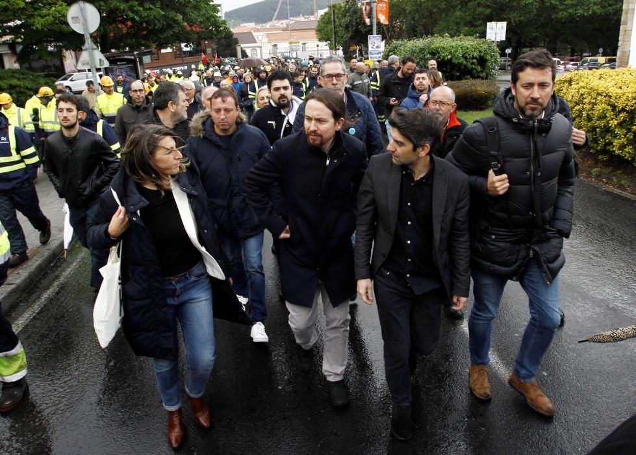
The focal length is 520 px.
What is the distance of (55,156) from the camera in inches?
194

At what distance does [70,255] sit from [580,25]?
62.1 meters

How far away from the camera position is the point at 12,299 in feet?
18.2

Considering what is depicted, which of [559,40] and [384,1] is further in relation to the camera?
[559,40]

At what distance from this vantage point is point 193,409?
344 cm

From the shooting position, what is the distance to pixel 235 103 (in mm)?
4391

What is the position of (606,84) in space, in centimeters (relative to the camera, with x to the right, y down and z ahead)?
(485, -240, 867)

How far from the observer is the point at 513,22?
2025 inches

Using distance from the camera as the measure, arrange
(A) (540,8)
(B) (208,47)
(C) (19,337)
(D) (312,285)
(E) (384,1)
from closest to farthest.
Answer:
(D) (312,285) < (C) (19,337) < (E) (384,1) < (A) (540,8) < (B) (208,47)

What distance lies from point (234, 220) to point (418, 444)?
229 cm

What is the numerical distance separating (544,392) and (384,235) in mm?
1651

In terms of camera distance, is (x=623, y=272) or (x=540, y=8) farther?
(x=540, y=8)

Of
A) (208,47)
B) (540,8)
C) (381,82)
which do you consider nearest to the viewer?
(381,82)

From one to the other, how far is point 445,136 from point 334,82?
4.04ft

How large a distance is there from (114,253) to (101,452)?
4.28 feet

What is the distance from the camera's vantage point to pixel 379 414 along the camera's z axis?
3459 mm

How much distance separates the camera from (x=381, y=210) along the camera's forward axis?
3070mm

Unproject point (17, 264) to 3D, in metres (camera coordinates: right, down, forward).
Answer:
(-3.67, 0.45, 6.31)

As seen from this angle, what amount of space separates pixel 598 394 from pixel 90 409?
3534 millimetres

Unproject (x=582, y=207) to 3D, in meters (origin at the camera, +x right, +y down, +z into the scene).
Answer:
(3.86, -0.29, 7.53)

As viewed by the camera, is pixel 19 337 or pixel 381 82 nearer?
pixel 19 337

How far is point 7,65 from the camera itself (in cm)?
3694

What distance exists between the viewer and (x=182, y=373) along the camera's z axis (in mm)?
4098
